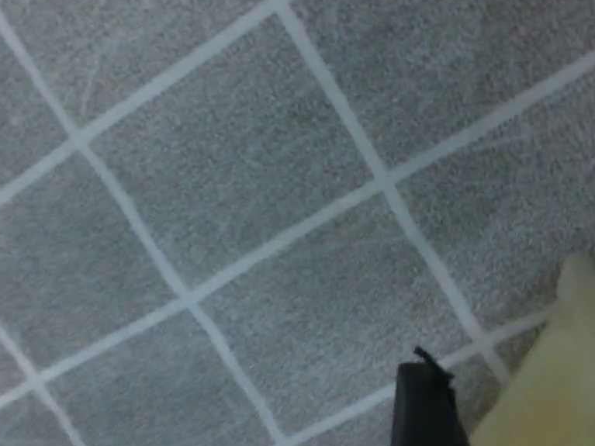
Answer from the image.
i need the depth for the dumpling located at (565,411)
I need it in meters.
approximately 0.124 m
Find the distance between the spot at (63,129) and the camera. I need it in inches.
approximately 5.6 in
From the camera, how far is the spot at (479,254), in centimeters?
approximately 13.2 cm
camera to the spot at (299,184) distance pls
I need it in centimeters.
approximately 13.5 cm
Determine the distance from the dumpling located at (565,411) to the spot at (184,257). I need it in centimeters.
approximately 7.8 cm
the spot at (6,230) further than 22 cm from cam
no
